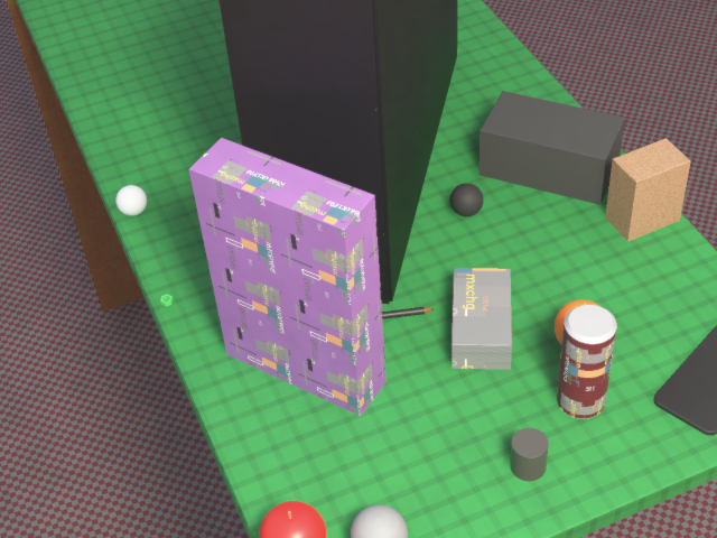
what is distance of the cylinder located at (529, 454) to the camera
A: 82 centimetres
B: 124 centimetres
B
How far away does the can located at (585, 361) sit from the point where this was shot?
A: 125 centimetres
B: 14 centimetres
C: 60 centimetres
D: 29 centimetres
A
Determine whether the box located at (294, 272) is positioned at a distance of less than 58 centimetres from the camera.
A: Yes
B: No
B
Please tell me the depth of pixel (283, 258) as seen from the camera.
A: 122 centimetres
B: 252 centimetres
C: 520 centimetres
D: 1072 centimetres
A
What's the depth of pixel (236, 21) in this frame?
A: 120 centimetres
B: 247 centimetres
A
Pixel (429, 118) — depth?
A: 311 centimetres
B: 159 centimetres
B
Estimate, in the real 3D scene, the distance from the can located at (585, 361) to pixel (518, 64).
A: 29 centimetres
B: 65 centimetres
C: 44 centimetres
B
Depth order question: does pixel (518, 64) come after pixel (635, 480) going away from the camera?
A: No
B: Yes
B
